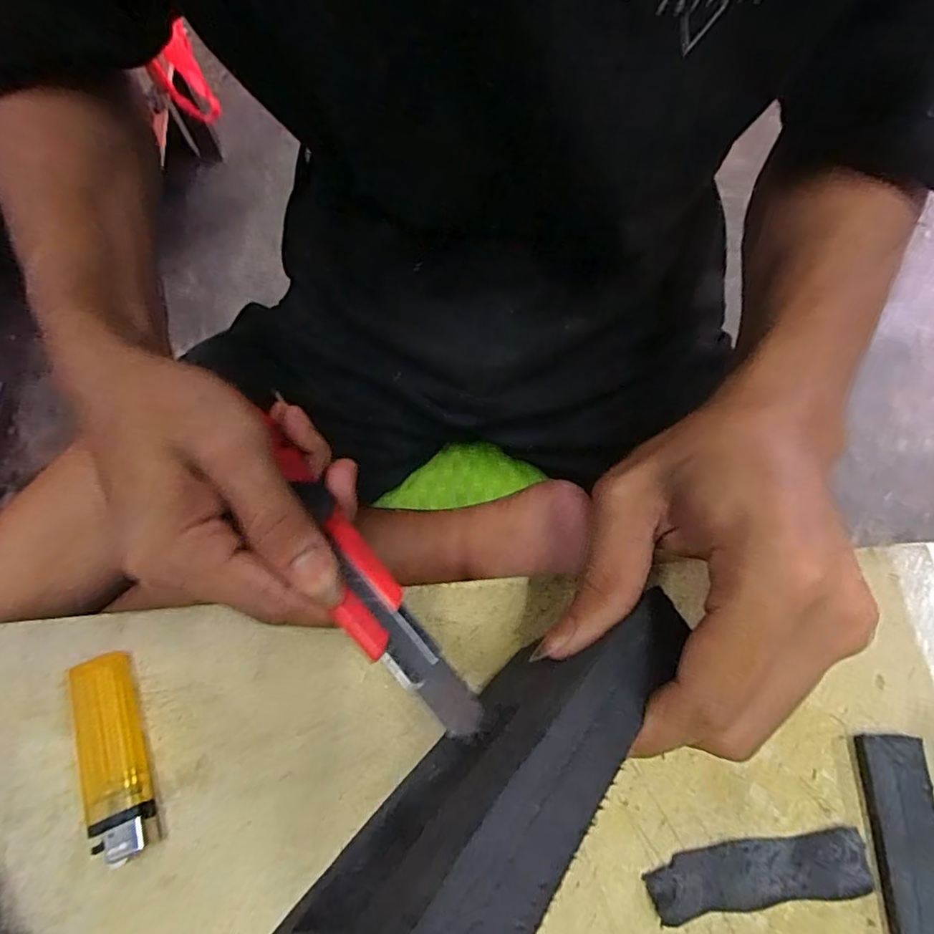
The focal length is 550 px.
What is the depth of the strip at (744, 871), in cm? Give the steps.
Edge pixels: (646, 892), (867, 858)
True size ≈ 8.6 cm
Size in pixels = sqrt((867 - 646)^2 + (892 - 858)^2) = 224 px
Depth = focal length * true size / size in pixels = 550 * 8.6 / 224 = 21.1 cm
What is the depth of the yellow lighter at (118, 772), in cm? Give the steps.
Edge pixels: (98, 655), (128, 859)
True size ≈ 8.8 cm
Size in pixels = sqrt((128 - 98)^2 + (859 - 655)^2) = 206 px
Depth = focal length * true size / size in pixels = 550 * 8.8 / 206 = 23.5 cm
